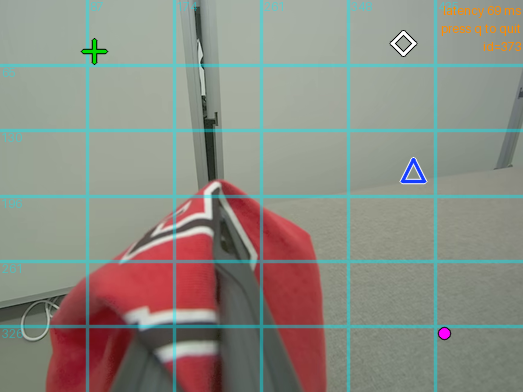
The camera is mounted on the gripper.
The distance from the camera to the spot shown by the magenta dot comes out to 291 mm.
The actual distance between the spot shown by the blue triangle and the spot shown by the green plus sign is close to 1000 mm.
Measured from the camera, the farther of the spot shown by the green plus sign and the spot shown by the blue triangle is the spot shown by the blue triangle.
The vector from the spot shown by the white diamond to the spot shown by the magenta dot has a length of 815 mm.
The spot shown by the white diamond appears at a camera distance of 868 mm.
